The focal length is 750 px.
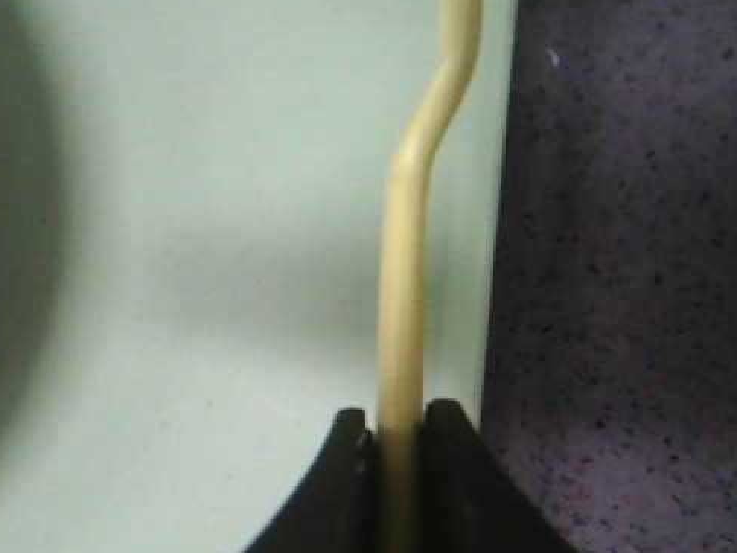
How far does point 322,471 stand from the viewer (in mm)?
93

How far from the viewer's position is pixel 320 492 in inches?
3.46

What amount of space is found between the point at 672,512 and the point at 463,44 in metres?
0.12

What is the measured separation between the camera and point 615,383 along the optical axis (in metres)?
0.17

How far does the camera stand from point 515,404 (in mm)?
172

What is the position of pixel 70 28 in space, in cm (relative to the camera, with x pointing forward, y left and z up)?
(16.8, 6.5, 5.5)

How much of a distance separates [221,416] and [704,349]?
4.35 inches

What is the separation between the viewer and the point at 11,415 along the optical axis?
0.586ft

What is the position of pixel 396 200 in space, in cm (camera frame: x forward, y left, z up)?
(12.1, -0.5, 1.2)

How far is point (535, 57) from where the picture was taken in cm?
16.4

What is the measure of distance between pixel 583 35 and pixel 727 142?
3.9cm

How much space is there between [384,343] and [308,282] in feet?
0.19

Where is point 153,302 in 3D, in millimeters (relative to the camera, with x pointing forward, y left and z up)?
(173, 49, -6)

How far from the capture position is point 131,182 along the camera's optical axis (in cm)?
17.0

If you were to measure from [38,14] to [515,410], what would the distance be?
0.454 feet

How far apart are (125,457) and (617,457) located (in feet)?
0.37

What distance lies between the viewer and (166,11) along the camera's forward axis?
0.17m

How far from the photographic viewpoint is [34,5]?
0.17 m
